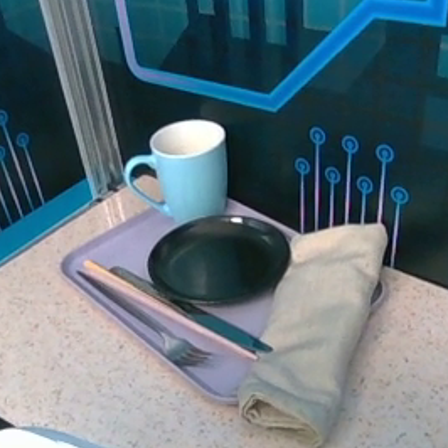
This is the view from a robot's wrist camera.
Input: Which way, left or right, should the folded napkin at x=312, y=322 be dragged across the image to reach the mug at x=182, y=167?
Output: Left
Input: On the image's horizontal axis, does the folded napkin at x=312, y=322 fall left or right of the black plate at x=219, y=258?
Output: Right
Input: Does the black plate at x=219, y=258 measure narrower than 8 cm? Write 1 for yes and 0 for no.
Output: 0
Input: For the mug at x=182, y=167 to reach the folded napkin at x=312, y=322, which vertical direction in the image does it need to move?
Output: Down
